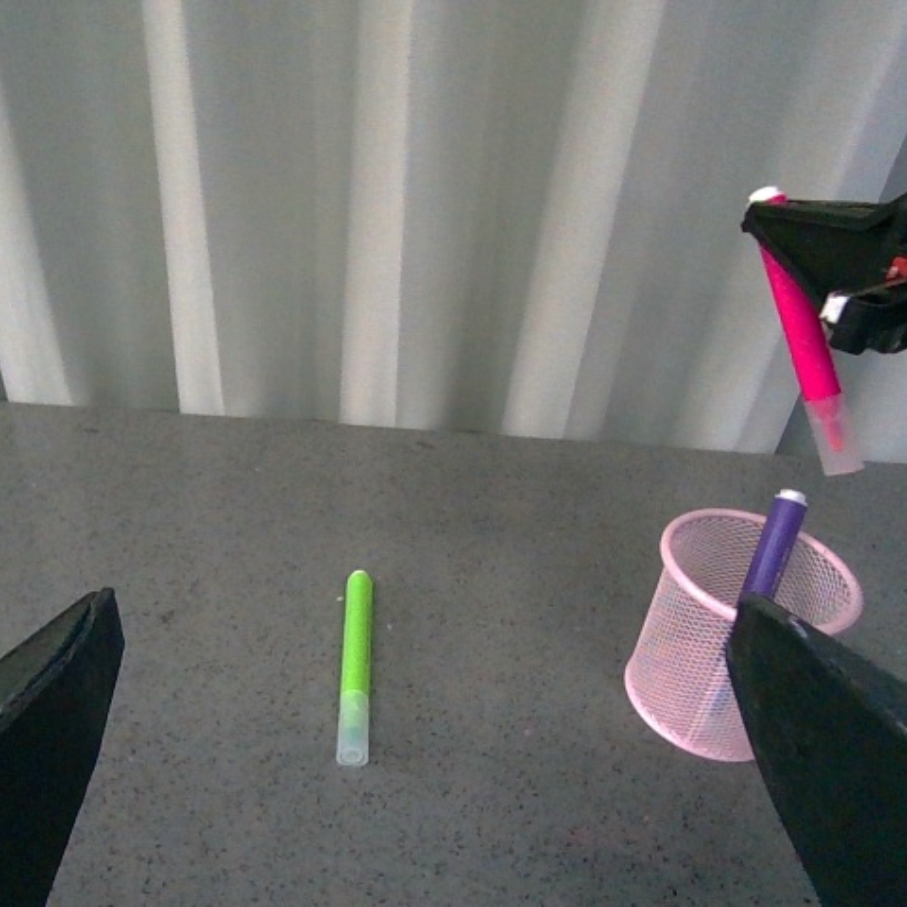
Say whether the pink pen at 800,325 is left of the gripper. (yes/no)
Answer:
No
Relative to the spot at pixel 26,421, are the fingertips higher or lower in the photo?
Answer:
Lower
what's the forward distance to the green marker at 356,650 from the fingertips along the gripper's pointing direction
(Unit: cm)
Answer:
24.0 cm
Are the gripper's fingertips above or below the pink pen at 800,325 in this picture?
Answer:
Below
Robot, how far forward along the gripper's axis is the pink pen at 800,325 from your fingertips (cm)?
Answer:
23.3 cm
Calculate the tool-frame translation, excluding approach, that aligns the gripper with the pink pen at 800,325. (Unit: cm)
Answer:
Right: 18.7 cm; down: 4.1 cm
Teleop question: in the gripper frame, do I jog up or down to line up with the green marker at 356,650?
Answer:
Down
